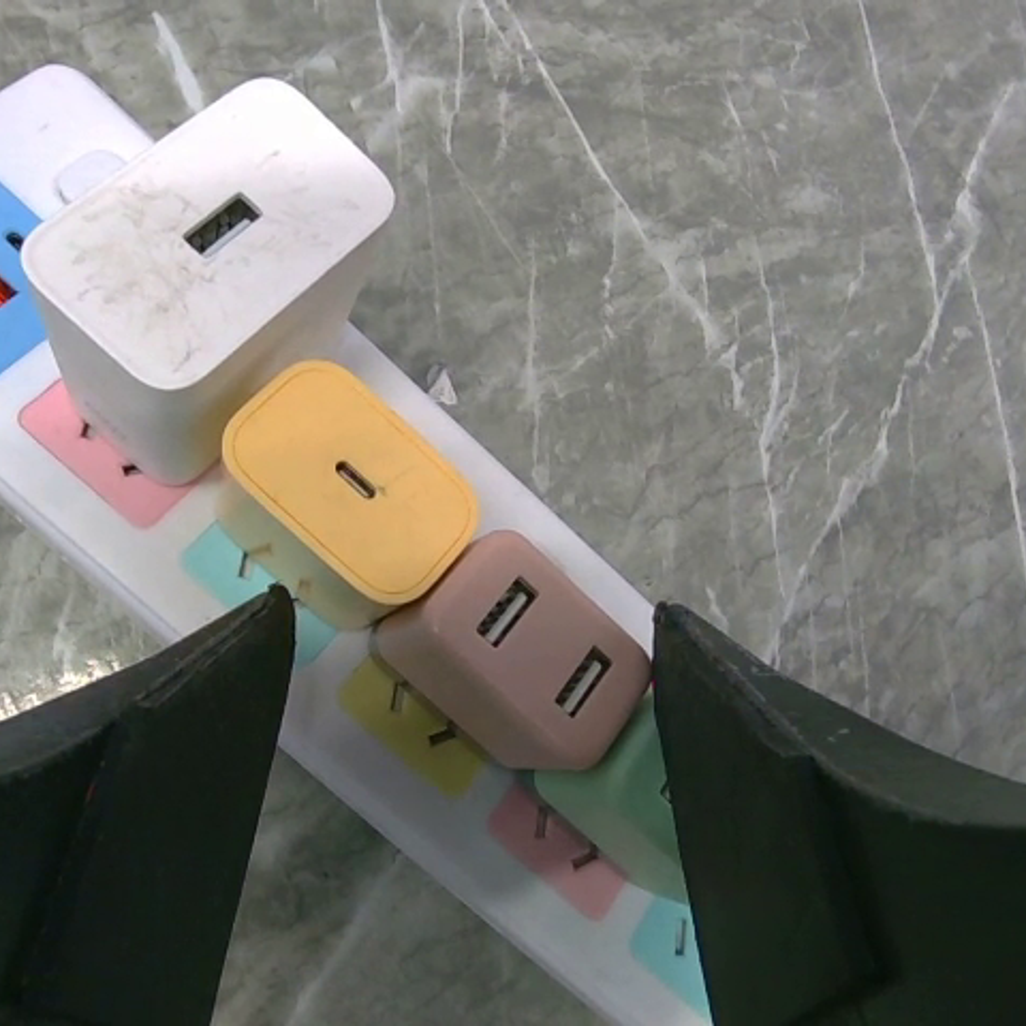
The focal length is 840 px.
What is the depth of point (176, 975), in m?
0.099
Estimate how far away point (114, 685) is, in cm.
10.0
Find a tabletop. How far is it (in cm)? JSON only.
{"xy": [892, 321], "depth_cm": 29.4}
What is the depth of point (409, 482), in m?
0.143
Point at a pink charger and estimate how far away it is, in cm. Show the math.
Position in the image: (507, 674)
Edge pixels: (437, 584), (611, 742)
Size in pixels = sqrt((611 - 437)^2 + (742 - 584)^2) = 235 px
True size ≈ 4.0 cm
Depth = focal length * true size / size in pixels = 840 * 4.0 / 235 = 14.3 cm
